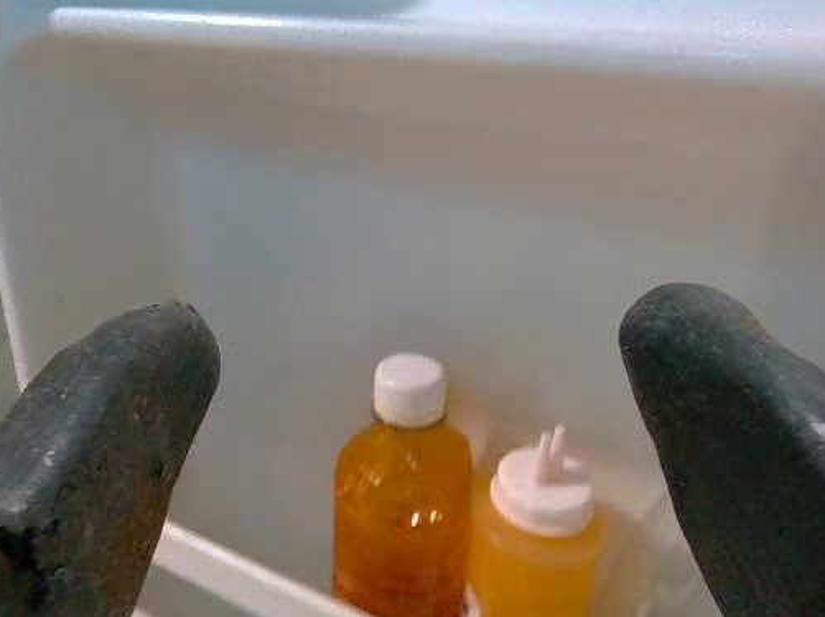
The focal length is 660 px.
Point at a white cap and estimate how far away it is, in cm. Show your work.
Location: (540, 487)
Edges: (520, 449), (562, 536)
Size in the image = √((562 - 520)² + (536 - 449)²) = 97 px
True size ≈ 3.4 cm
Distance = focal length · true size / size in the image = 660 · 3.4 / 97 = 23.1 cm
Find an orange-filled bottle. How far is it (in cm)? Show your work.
Location: (405, 471)
Edges: (334, 500), (469, 502)
Size in the image = √((469 - 334)² + (502 - 500)²) = 135 px
True size ≈ 5.4 cm
Distance = focal length · true size / size in the image = 660 · 5.4 / 135 = 26.4 cm
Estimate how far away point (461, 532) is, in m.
0.259
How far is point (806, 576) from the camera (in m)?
0.062
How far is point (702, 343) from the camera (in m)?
0.081
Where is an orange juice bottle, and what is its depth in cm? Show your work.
Location: (537, 525)
Edges: (472, 552), (595, 566)
Size in the image = √((595 - 472)² + (566 - 552)²) = 124 px
True size ≈ 4.4 cm
Distance = focal length · true size / size in the image = 660 · 4.4 / 124 = 23.4 cm
